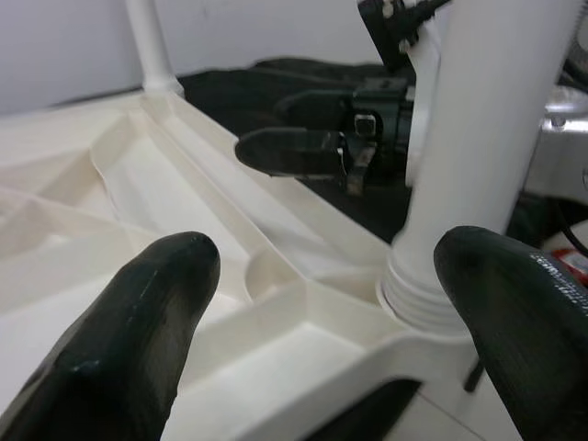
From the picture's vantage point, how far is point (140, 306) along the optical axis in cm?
6.3

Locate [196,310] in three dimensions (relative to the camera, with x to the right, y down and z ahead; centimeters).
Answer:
(-2.3, 2.1, 8.7)

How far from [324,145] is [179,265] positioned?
0.154 metres

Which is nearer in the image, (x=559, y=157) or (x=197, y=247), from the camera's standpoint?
(x=197, y=247)

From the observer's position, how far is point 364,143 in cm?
21.0

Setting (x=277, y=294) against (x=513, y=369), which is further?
(x=277, y=294)

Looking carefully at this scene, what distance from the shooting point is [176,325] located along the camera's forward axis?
2.94 inches

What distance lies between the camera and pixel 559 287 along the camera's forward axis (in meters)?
0.065

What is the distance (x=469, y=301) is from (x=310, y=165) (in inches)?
5.70

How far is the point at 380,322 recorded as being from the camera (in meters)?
0.167

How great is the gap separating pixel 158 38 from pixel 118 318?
0.549 metres

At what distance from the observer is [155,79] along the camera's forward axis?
0.522 meters

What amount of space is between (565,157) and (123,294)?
0.737ft

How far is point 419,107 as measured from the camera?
184mm

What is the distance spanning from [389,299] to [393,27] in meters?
0.126

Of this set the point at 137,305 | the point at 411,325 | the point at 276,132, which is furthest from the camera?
the point at 276,132

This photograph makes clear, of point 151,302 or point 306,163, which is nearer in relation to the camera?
point 151,302

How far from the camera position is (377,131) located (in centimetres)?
20.7

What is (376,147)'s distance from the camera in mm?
208

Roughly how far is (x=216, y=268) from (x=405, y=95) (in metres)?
0.151

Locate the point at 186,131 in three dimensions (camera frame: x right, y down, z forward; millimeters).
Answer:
(-114, -90, 384)

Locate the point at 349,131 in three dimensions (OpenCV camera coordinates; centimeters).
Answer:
(3.0, -5.1, 21.6)

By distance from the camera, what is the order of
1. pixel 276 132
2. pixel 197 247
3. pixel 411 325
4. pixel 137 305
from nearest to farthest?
1. pixel 137 305
2. pixel 197 247
3. pixel 411 325
4. pixel 276 132
